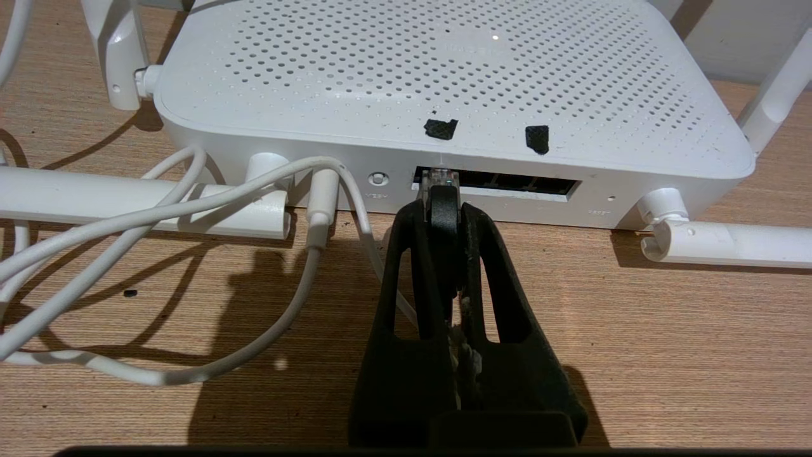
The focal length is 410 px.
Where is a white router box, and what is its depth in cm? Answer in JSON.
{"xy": [300, 78], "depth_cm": 13.1}
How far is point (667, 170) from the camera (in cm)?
13.5
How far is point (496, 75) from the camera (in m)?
0.14
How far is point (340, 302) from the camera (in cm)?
13.0
